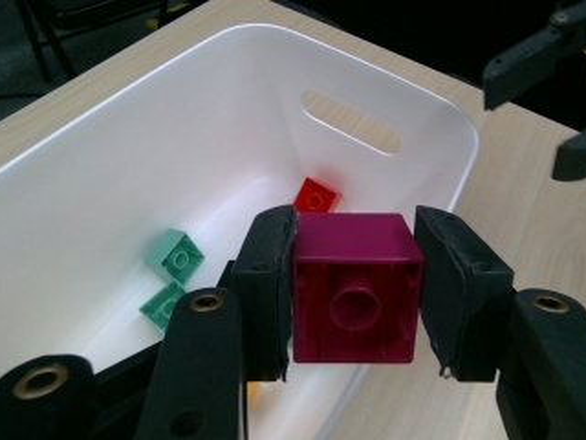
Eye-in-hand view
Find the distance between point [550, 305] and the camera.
6.4 cm
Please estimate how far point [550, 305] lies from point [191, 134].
26.0 cm
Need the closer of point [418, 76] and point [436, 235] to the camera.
Point [436, 235]
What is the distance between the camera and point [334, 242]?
9.1 cm
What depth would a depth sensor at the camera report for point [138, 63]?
48.2 cm
